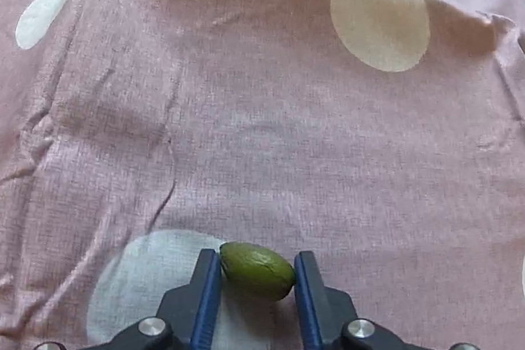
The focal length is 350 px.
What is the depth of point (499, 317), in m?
0.130
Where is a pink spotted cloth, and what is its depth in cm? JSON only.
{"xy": [77, 74], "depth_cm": 12.0}
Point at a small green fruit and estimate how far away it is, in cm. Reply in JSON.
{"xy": [258, 270], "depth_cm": 11.0}
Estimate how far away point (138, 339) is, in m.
0.073
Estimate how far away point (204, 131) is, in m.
0.145
